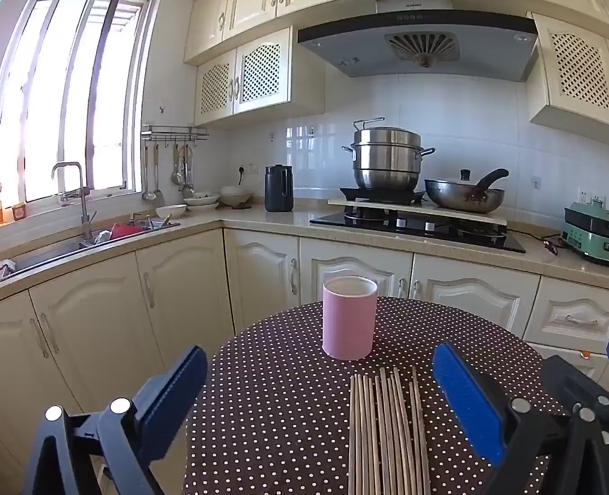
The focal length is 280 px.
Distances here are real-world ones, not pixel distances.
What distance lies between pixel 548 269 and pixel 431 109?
3.140 ft

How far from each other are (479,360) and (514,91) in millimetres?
1303

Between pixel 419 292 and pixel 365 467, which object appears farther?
pixel 419 292

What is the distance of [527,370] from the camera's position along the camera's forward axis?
1.028ft

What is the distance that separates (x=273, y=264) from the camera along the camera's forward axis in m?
1.12

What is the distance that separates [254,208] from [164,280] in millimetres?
721

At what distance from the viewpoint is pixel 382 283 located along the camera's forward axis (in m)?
0.88

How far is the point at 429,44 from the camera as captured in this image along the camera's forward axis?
2.698ft

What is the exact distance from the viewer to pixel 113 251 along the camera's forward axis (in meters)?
0.79

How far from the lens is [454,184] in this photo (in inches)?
32.68

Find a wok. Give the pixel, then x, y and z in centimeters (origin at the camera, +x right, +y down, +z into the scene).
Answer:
[465, 197], at (54.1, -18.0, 81.2)

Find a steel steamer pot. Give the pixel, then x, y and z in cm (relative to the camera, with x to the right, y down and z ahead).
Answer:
(387, 158), at (30.6, -33.8, 97.3)

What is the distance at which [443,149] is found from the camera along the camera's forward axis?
117.1cm

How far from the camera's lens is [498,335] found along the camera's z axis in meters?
0.43

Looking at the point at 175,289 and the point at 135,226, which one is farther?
the point at 135,226

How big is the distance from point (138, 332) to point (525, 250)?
1390mm

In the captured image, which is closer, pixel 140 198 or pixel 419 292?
pixel 419 292

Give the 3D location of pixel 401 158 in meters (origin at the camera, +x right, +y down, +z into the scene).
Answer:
(0.360, -0.340, 0.966)

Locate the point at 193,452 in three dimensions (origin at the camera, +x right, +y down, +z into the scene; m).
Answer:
(-0.129, 0.225, 0.228)
